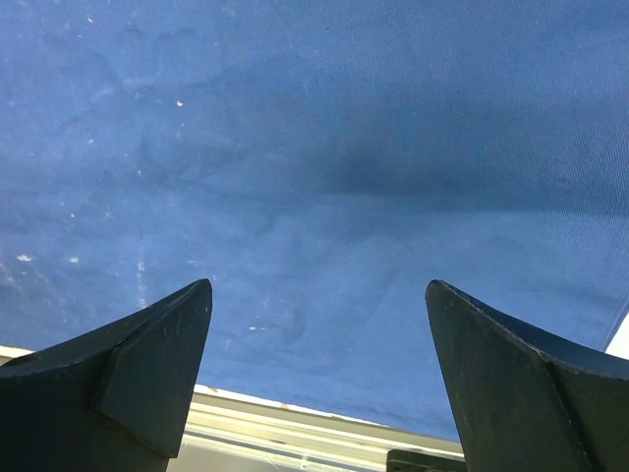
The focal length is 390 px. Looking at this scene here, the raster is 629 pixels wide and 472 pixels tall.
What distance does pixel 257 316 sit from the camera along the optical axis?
0.266 metres

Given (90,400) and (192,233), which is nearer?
(90,400)

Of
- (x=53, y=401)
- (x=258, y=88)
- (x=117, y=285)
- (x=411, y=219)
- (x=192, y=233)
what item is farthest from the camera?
(x=117, y=285)

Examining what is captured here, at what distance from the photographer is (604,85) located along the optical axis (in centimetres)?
13.4

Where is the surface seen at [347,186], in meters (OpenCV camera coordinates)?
(0.012, -0.026, 0.183)

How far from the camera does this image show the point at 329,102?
0.162 metres

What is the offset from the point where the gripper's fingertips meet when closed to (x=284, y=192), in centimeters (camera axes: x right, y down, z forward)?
(-1.7, -4.3, 4.4)

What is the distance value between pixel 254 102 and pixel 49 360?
12.9 cm

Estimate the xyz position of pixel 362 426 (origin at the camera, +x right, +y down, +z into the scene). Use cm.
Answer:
(3.5, 16.1, 33.7)

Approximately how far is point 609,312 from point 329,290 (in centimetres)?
14.8

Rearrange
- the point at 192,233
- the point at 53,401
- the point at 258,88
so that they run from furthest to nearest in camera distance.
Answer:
the point at 192,233 → the point at 258,88 → the point at 53,401

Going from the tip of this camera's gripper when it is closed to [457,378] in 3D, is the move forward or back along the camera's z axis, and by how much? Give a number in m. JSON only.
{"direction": "back", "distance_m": 0.034}

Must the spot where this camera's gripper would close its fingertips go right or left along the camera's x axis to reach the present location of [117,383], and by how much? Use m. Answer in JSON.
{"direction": "left", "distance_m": 0.042}

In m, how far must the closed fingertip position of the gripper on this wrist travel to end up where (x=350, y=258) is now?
0.068

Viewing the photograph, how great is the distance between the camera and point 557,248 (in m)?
0.179

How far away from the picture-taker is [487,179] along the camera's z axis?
0.164m

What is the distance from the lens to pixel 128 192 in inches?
8.54

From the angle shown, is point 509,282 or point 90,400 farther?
point 509,282

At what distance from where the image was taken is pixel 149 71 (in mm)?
172

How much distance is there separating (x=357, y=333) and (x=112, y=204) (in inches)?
6.71

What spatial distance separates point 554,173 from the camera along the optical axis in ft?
0.510

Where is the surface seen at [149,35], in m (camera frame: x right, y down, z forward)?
(-0.074, -0.089, 0.165)

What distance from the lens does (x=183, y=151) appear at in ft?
0.621

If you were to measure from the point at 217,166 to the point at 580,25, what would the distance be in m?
0.156

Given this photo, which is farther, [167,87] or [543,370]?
[167,87]

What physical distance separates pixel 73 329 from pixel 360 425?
10.63 inches

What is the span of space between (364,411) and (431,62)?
24.2 cm
